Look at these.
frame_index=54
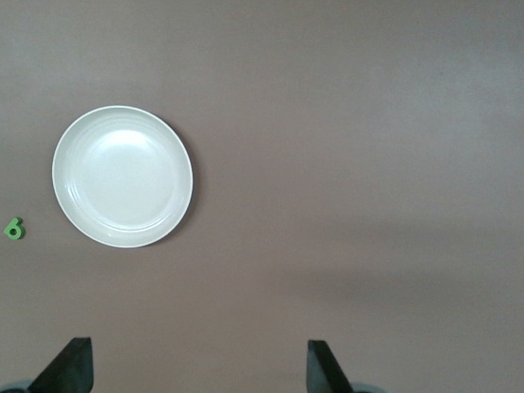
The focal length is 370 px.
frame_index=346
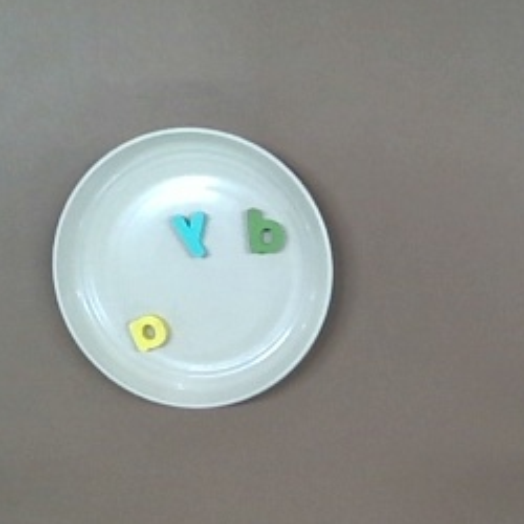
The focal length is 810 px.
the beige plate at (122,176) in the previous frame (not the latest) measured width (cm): 19.9
